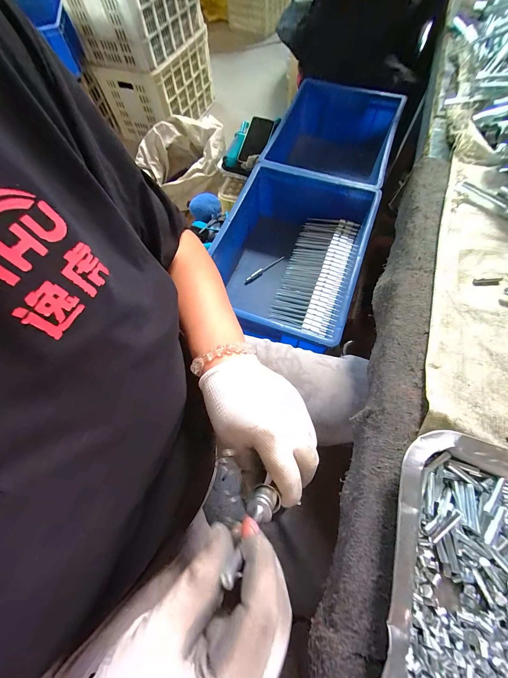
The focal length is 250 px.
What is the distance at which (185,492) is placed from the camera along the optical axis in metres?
0.29

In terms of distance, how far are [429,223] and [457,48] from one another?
1.522ft

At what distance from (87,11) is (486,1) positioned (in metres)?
1.23

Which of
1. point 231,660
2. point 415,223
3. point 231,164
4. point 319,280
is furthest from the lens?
point 231,164

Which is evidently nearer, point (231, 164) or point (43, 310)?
point (43, 310)

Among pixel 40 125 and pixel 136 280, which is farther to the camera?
pixel 136 280

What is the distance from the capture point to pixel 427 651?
152 millimetres

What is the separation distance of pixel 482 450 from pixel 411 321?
4.72 inches

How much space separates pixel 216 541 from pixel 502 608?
185 millimetres

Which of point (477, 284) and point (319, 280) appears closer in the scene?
point (477, 284)

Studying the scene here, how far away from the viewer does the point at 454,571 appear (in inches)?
6.66

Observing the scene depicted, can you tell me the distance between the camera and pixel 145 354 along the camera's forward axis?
0.18 metres

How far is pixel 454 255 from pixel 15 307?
38.3 cm

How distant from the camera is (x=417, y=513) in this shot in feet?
0.55

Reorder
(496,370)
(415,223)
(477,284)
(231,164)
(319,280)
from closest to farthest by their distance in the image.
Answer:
(496,370) → (477,284) → (415,223) → (319,280) → (231,164)

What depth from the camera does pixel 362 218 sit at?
0.62 meters

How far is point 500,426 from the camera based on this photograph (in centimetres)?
21.0

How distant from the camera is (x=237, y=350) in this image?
25.3cm

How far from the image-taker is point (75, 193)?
0.16 meters

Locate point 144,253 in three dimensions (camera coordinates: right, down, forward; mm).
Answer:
(-95, -74, 219)

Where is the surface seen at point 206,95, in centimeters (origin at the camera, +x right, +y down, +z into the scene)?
(-23.3, -119.1, 123.3)

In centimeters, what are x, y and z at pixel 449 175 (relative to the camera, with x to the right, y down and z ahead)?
(25.4, -21.3, 33.1)

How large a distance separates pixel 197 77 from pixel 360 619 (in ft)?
5.56
